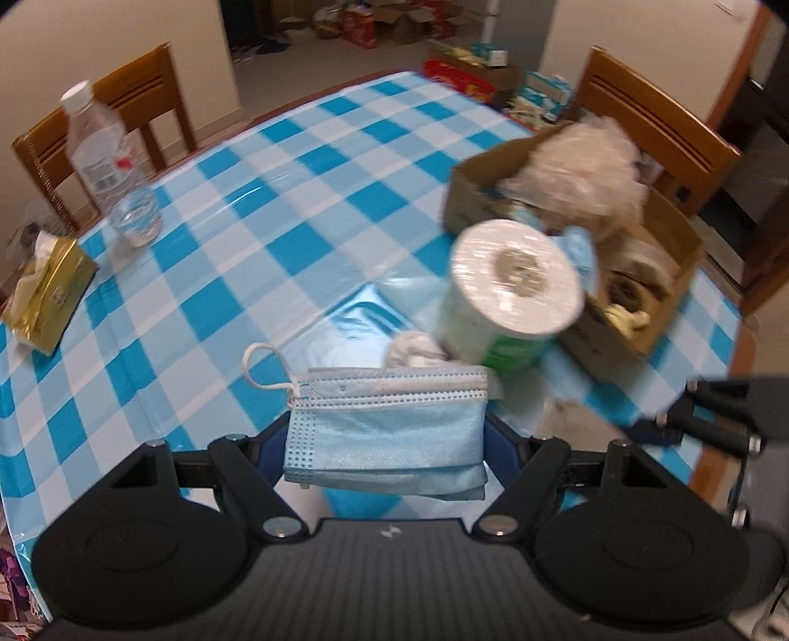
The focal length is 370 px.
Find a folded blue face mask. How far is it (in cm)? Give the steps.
Position in the image: (385, 429)
Edge pixels: (357, 490), (370, 369)
Apparent size = sqrt((370 - 357)^2 + (490 - 369)^2) = 122 px
Real size: about 4.4 cm
Depth = focal length * real size / apparent size = 370 * 4.4 / 122 = 13.3 cm
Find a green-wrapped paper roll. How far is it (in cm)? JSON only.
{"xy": [513, 296], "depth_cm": 23.5}
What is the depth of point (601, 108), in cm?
59.0
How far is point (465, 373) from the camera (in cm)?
13.5
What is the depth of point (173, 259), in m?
0.36
